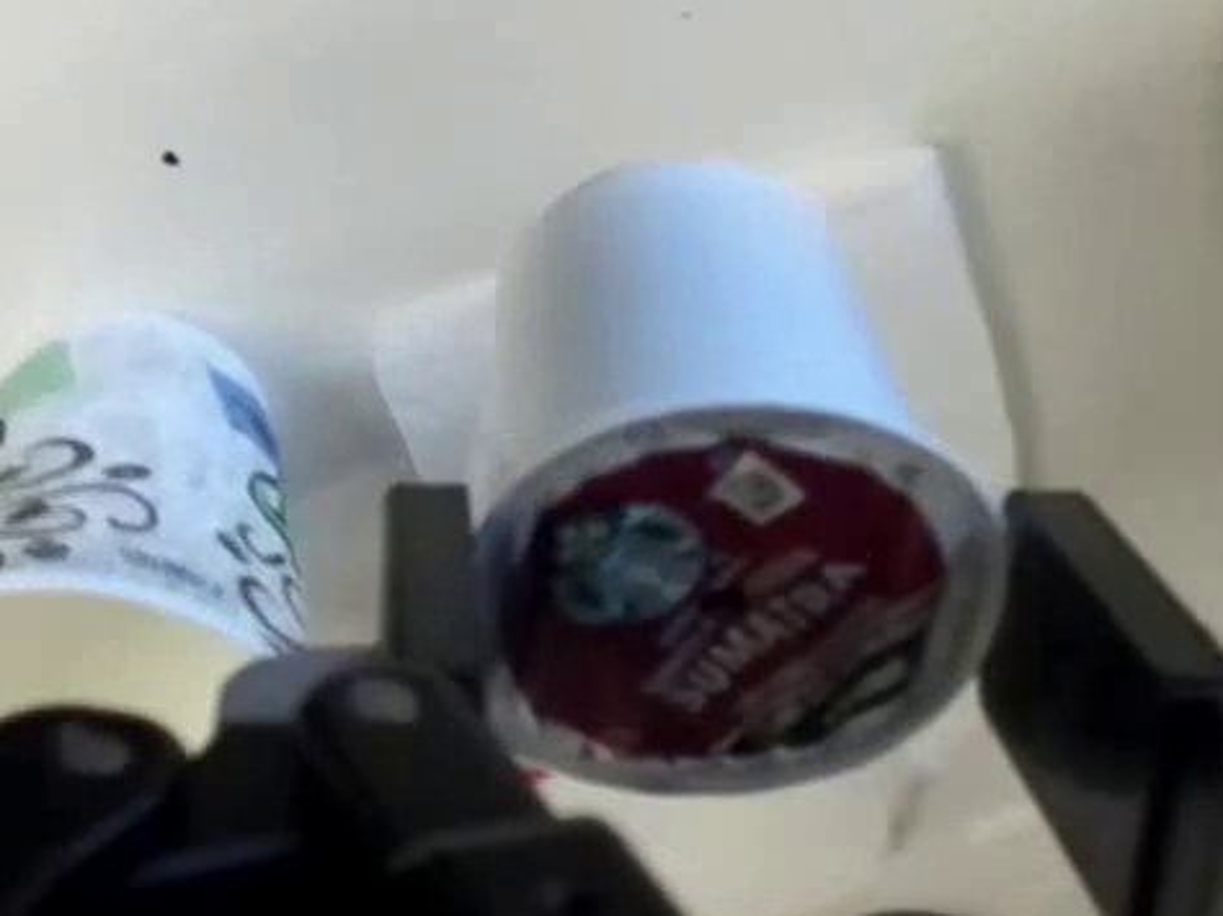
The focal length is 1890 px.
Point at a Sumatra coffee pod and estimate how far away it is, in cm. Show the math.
Location: (744, 537)
Edges: (477, 487), (962, 467)
Size in the image = √((962 − 477)² + (487 − 467)²) = 485 px
True size ≈ 4.0 cm
Distance from the camera = focal length × true size ÷ size in the image = 1890 × 4.0 ÷ 485 = 15.6 cm
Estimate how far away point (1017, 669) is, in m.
0.16
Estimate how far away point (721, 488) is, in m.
0.16
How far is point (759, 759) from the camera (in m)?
0.18
